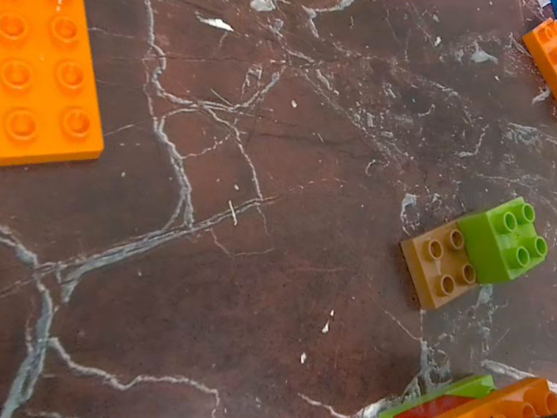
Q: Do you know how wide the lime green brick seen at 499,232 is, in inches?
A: The width across the lime green brick seen at 499,232 works out to 1.4 inches.
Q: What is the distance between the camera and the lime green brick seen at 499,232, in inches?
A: The range from the camera to the lime green brick seen at 499,232 is 9.3 inches.
